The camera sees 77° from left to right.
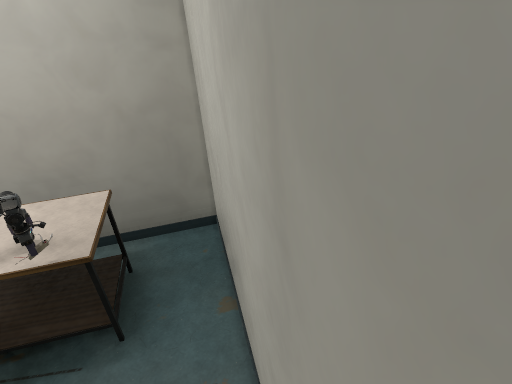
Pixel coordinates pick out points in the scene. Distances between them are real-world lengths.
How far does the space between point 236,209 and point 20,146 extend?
2.082 metres

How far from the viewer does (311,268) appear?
18.30 inches

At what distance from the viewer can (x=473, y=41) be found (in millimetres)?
152

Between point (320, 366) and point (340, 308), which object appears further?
point (320, 366)

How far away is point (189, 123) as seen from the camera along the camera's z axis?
104.63 inches

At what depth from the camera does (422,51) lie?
0.604 feet

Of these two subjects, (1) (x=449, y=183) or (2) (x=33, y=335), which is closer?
(1) (x=449, y=183)

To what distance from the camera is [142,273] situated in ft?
8.704

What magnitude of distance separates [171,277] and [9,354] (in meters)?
1.112

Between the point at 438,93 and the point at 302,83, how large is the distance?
21.0cm

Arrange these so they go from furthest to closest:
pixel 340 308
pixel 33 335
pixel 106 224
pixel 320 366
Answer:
1. pixel 106 224
2. pixel 33 335
3. pixel 320 366
4. pixel 340 308

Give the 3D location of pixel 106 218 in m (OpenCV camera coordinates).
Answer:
(-1.343, 0.238, 2.886)

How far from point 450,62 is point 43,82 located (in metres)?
2.736

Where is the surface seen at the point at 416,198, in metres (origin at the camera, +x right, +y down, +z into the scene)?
(0.106, 0.004, 0.212)

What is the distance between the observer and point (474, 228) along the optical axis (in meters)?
0.171

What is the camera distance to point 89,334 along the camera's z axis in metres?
2.179

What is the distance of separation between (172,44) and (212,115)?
109.3 centimetres

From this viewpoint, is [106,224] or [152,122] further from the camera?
[106,224]

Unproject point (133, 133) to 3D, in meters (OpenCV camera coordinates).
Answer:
(-0.987, -0.471, 2.587)

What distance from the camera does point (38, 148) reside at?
2.469 m

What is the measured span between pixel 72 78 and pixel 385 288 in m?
2.635

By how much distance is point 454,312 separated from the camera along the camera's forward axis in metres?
0.197

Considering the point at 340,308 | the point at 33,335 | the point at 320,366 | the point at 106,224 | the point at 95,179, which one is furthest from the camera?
the point at 106,224
